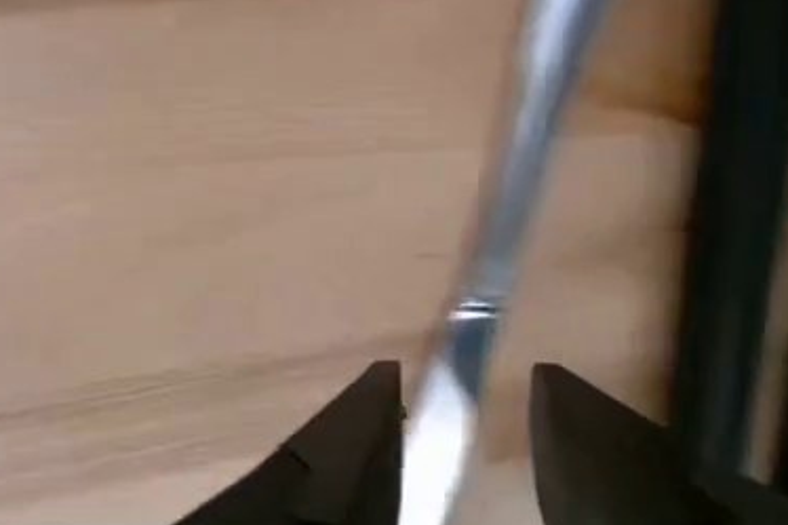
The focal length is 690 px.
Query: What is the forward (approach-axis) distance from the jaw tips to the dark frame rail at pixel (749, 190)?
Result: Roughly 8.9 cm.
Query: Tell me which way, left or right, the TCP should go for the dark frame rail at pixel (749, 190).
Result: Pretty sure it's right.
